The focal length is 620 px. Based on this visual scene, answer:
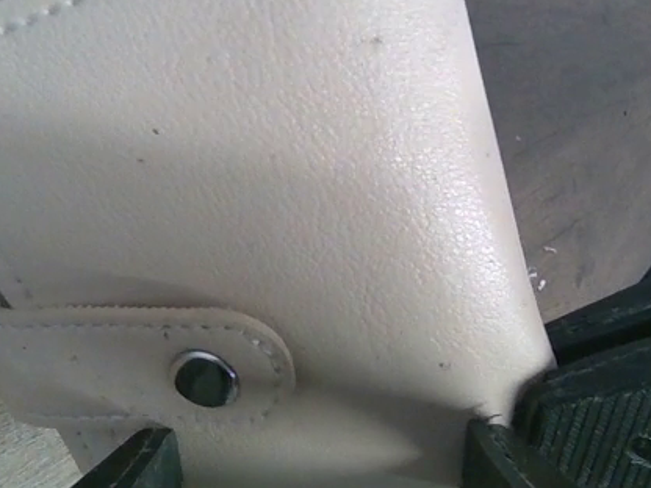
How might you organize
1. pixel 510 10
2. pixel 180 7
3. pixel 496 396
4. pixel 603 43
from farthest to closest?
pixel 603 43 → pixel 510 10 → pixel 496 396 → pixel 180 7

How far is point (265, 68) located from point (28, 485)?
12.7cm

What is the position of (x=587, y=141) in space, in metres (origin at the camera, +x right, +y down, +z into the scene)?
(0.177, -0.069, 0.413)

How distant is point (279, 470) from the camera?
95 millimetres

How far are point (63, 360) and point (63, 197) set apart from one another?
0.94 inches

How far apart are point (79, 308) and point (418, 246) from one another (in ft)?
0.148

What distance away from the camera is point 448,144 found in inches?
2.97

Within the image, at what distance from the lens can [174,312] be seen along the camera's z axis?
0.263 feet

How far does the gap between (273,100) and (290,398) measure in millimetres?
42

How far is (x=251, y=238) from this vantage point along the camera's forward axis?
0.077 metres

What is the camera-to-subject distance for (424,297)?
0.264ft

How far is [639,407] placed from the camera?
8.6 cm

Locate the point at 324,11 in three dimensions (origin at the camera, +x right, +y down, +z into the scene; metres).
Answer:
(0.000, -0.026, 0.067)

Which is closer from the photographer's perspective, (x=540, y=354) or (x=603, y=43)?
(x=540, y=354)

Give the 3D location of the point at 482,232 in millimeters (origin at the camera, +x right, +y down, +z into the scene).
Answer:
(20, -2, 80)

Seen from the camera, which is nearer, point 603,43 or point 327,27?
point 327,27

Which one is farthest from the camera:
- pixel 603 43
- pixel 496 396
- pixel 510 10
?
pixel 603 43

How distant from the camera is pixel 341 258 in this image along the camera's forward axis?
0.258 feet

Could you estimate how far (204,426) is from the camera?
0.293 feet

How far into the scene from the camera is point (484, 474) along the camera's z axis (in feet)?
0.271

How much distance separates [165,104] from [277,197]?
1.7 centimetres

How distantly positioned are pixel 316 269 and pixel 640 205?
18.66 inches

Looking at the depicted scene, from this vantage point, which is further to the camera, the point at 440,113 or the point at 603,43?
the point at 603,43
